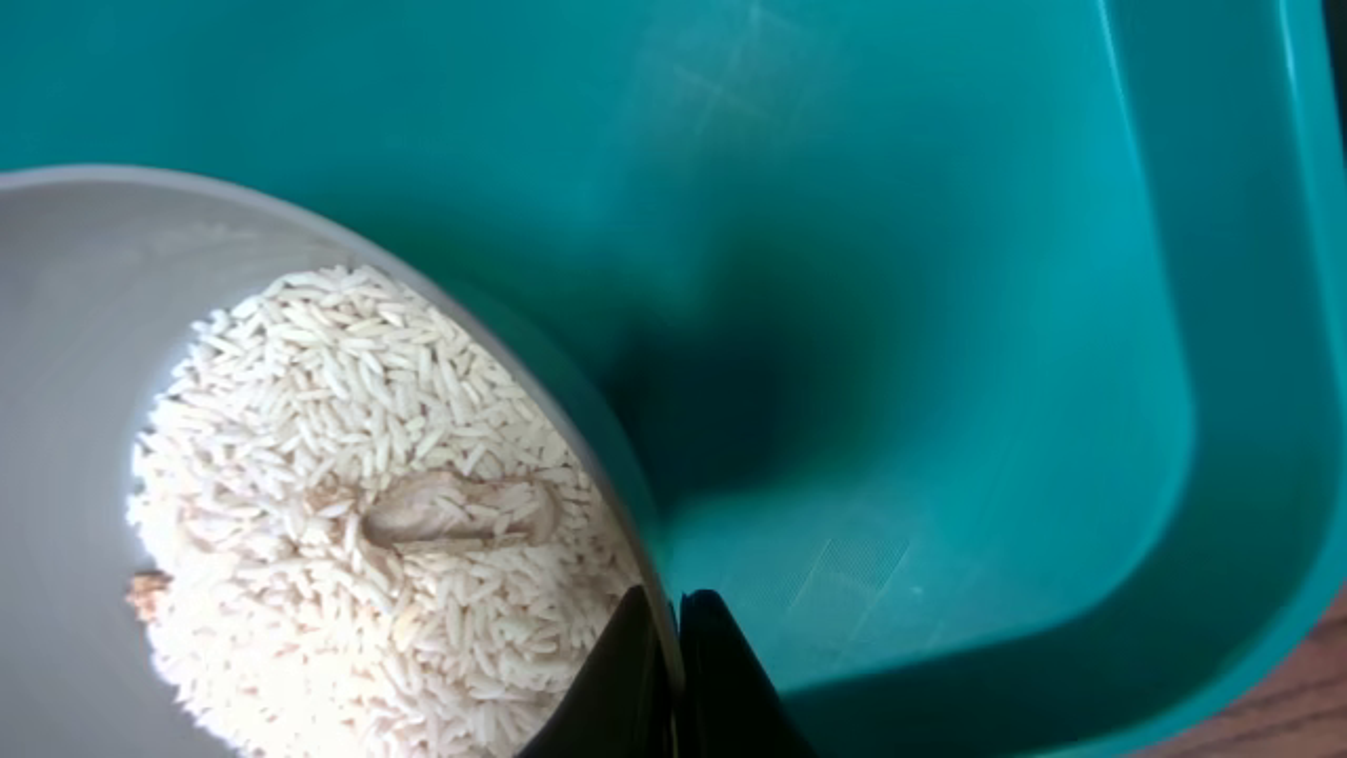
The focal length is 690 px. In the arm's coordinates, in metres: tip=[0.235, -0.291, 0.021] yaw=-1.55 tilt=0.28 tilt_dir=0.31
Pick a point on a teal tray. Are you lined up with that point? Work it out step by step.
Teal tray: at (918, 241)
Going straight down, the gripper lands at: (683, 539)
Gap right in the image: about 0.037 m
Gap up in the image: about 0.053 m
Image right, in the arm's axes = (cos(yaw), sin(yaw)) = (cos(-1.55), sin(-1.55)) = (0.021, -1.000)
Image up, in the arm's axes = (-sin(yaw), cos(yaw)) = (1.000, 0.021)
Move = gap right * image right + gap up * image up = 0.037 * (0.021, -1.000) + 0.053 * (1.000, 0.021) = (0.054, -0.036) m
Target = tip + move = (0.235, -0.291) + (0.054, -0.036) = (0.289, -0.327) m
Length of the move = sqrt(0.054^2 + (-0.036)^2) = 0.065 m
Lined up (within 0.02 m)? 0.065 >= 0.02, so no
